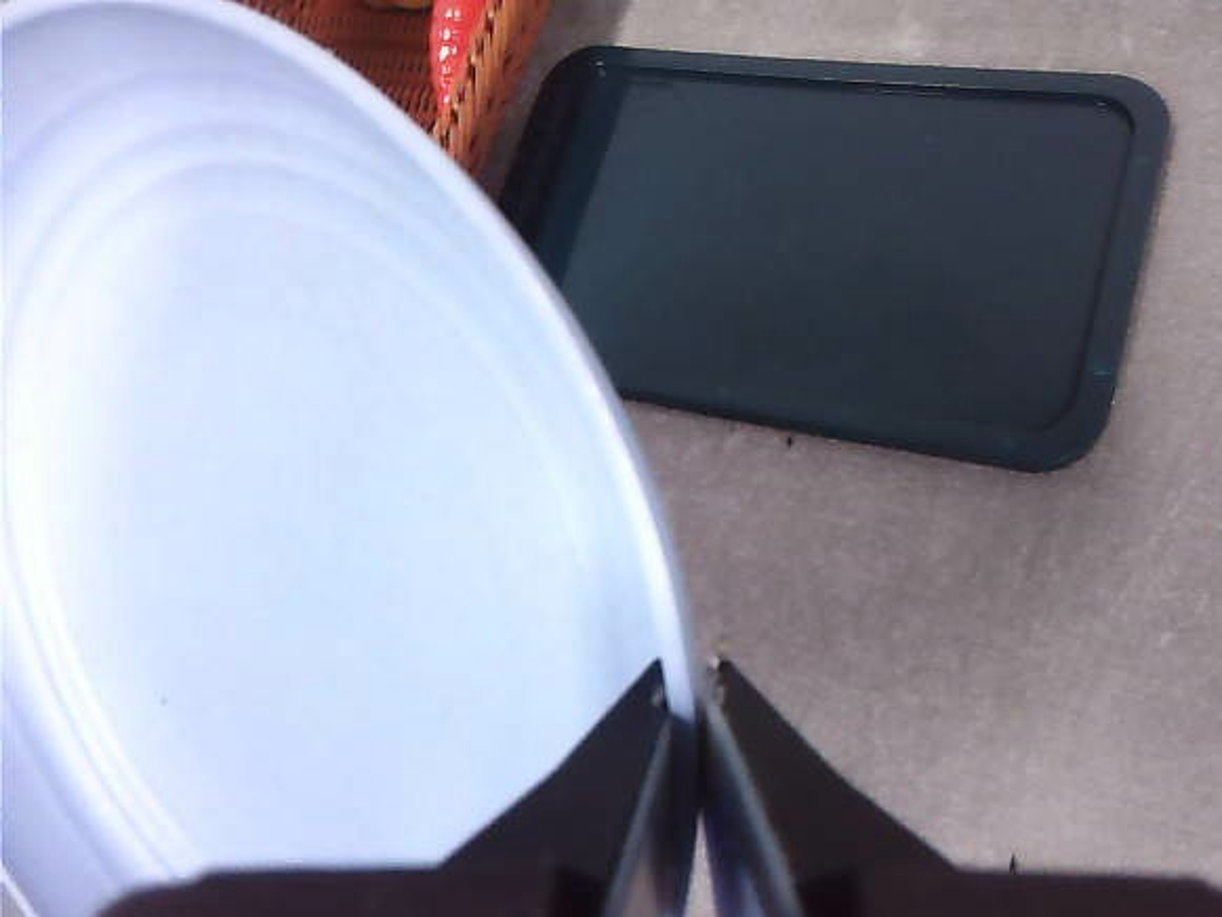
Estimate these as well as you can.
[request] How long does the dark tray measure from end to end?
[reply] 10.5 inches
[request] camera to the dark tray distance pls
[reply] 15.0 inches
[request] Distance, the basket located at [381, 41] to the dark tray located at [844, 251]?
[reply] 10.7 inches
[request] How far into the scene is the basket, counting from the camera?
[reply] 18.8 inches
